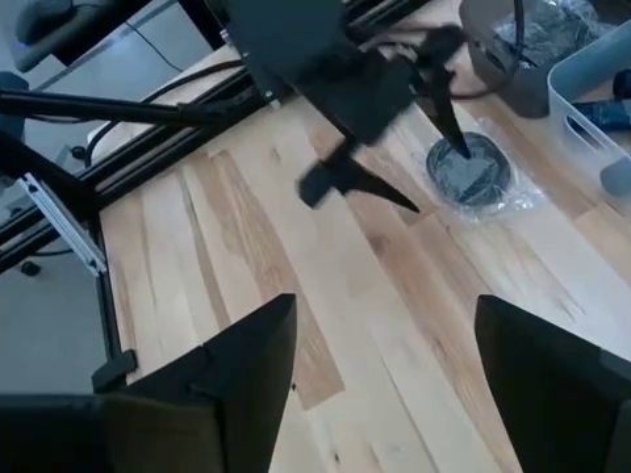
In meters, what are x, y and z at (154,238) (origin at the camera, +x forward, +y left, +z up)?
(0.591, 0.216, -0.003)

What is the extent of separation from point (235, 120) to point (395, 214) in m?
0.299

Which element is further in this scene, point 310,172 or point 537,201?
point 537,201

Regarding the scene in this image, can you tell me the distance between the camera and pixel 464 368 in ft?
1.211

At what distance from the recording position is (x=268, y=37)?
0.251 m

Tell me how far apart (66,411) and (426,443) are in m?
0.376

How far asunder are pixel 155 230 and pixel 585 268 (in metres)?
0.518

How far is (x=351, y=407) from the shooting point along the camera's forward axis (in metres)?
0.393

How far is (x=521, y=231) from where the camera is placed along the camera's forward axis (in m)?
0.402

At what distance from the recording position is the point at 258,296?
1.599 feet

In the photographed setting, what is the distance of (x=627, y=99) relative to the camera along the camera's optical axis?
1.292 feet

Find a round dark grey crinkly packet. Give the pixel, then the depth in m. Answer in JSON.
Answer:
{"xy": [467, 168], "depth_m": 0.449}

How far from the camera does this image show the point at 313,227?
0.499 meters

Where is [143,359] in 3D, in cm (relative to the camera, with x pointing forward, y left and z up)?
(50.8, 19.9, -14.4)

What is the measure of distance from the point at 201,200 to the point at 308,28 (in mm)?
379

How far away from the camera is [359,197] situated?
1.618 ft

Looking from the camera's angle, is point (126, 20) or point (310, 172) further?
point (126, 20)
